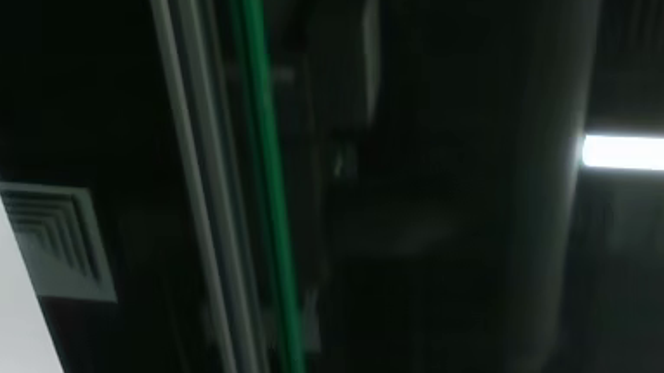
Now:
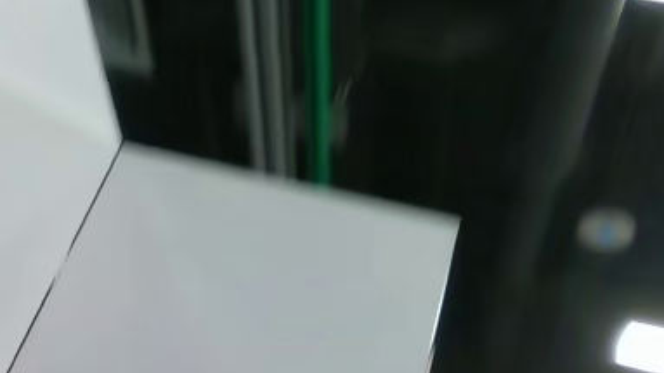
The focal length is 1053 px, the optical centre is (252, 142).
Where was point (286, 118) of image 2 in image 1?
[257, 334]
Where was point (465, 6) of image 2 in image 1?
[420, 200]
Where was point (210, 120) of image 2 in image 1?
[179, 341]
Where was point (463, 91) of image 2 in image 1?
[431, 283]
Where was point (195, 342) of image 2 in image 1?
out of view
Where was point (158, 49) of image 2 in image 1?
[119, 276]
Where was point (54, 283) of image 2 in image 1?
out of view
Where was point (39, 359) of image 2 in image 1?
out of view
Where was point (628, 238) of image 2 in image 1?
out of view
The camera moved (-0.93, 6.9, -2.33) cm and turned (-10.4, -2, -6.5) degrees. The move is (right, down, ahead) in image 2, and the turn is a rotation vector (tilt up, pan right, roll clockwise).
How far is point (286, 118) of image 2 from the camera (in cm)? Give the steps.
In image 1: (257, 334)
Lens distortion: small
With the camera's turn undone = (257, 334) rotated by (10.4, 2, 6.5) degrees = (283, 143)
Shift in y = 143 − 118 = 25 px
Pixels from centre = 143 − 142 = 1 px
Depth = (focal length × move down − pixels from centre × move ahead) / shift = (1053 × 6.9 − 1 × (-2.33)) / 25 = (7265.7 − (-2.33)) / 25 = 7268.03 / 25 = 290.7 cm
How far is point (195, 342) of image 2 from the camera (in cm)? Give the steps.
In image 1: out of view, so can't triangulate
Estimated depth ≈ 104.1 cm
